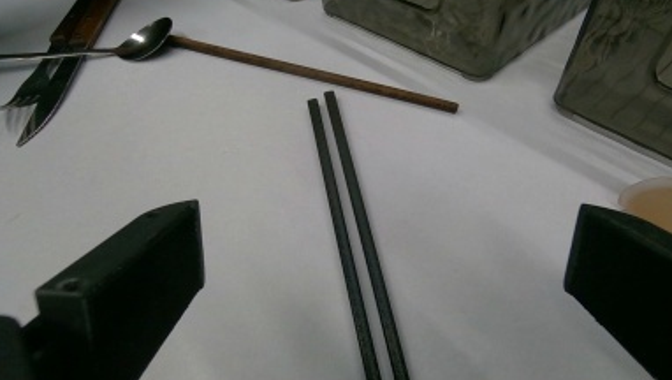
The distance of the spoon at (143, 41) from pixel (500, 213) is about 271 mm.
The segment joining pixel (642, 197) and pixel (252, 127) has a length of 188 mm.
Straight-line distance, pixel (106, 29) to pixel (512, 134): 334 mm.
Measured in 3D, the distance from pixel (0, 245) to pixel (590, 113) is 295 mm.
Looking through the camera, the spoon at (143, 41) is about 281 mm away.
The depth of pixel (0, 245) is 188 mm.
